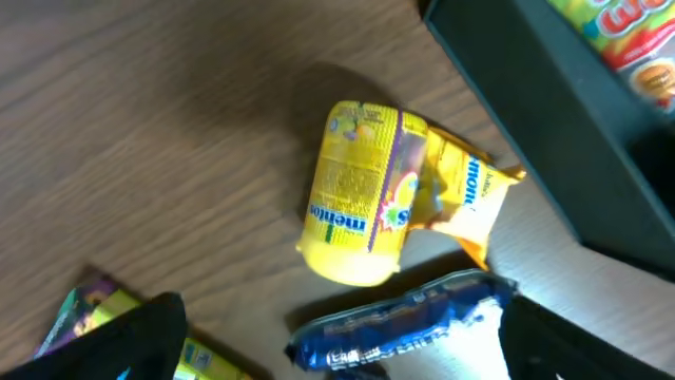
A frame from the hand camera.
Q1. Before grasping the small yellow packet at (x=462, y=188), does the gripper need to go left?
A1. Nope

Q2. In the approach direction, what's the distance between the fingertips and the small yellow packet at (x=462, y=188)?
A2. About 10 centimetres

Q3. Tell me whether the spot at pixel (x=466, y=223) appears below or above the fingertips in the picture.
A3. Above

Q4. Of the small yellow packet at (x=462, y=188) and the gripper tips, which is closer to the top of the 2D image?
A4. The small yellow packet at (x=462, y=188)

